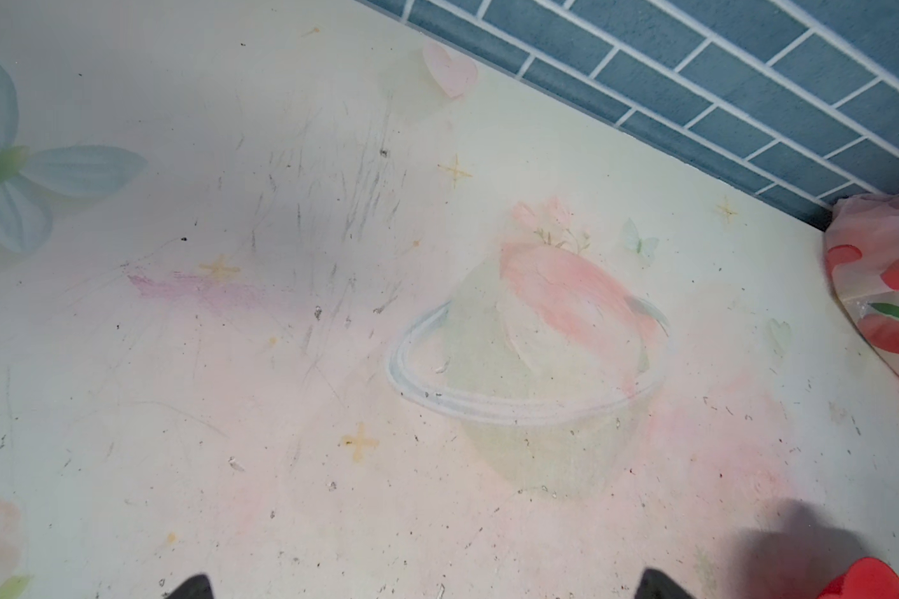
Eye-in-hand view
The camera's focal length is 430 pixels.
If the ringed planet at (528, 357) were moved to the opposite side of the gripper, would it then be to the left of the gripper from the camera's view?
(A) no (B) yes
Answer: (B) yes
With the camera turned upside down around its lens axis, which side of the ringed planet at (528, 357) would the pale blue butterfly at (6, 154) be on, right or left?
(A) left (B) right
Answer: (B) right
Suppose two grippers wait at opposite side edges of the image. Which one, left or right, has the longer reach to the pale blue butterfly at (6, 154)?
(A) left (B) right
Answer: (B) right
